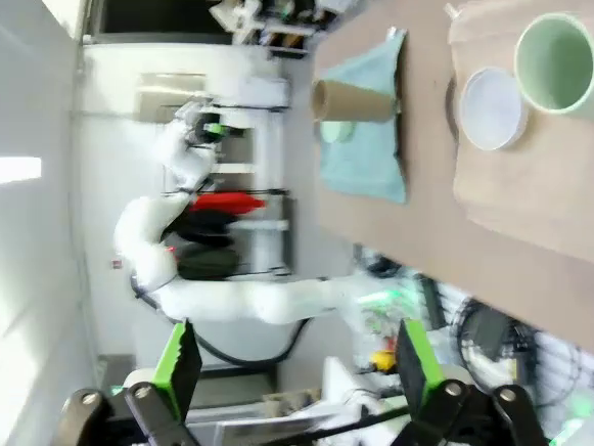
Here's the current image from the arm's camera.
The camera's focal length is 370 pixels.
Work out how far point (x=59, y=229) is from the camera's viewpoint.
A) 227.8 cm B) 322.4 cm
B)
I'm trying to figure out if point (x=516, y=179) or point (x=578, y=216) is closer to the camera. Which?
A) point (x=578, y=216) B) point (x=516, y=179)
A)
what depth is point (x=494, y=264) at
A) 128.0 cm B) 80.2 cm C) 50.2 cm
C)
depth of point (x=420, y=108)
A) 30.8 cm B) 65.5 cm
B)
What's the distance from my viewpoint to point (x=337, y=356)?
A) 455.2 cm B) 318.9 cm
B)
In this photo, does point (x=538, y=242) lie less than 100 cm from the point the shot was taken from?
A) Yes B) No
A)
